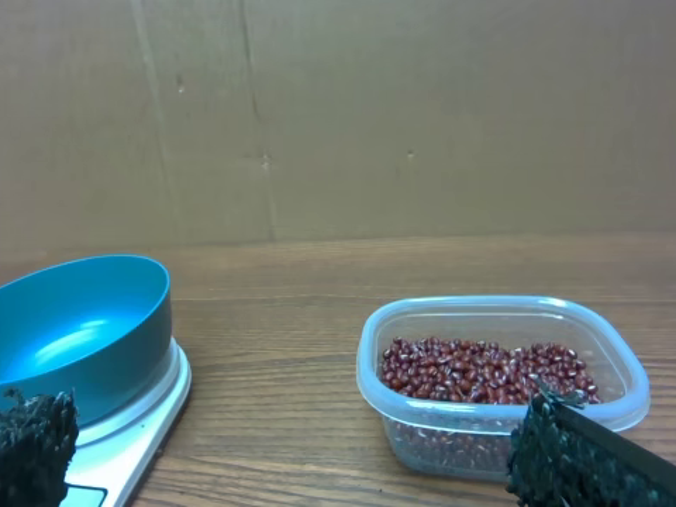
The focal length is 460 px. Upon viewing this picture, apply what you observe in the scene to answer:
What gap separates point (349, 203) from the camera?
62.2 centimetres

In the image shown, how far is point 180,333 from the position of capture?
460 millimetres

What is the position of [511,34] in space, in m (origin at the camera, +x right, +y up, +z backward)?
(0.192, 0.244, -0.520)

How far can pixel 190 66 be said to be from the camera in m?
0.569

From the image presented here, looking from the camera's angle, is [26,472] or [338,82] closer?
[26,472]

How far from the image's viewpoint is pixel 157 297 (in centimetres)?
37.1

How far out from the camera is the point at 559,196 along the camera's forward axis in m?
0.589

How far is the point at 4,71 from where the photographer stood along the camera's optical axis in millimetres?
595

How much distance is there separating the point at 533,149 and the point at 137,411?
513 mm

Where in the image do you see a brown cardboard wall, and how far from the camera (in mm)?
(420,114), 566 mm

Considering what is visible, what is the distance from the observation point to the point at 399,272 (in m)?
0.546

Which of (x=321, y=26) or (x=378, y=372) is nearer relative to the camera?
(x=378, y=372)

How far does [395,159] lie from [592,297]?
271mm

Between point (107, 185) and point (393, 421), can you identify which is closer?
point (393, 421)

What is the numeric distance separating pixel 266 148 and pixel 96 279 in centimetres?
29.3

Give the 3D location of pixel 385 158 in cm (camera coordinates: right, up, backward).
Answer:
(5.9, 12.2, -59.2)

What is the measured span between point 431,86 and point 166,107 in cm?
34.3

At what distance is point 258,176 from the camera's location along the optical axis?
0.620 metres
